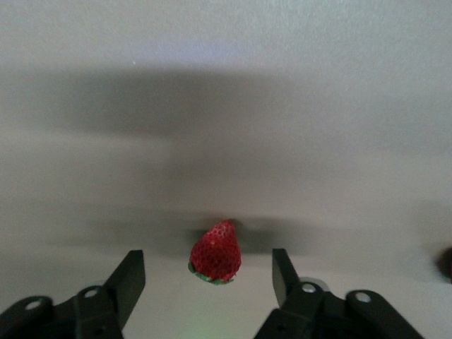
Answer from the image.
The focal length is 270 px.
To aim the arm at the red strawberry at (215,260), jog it 0.4 cm right and 1.0 cm up.
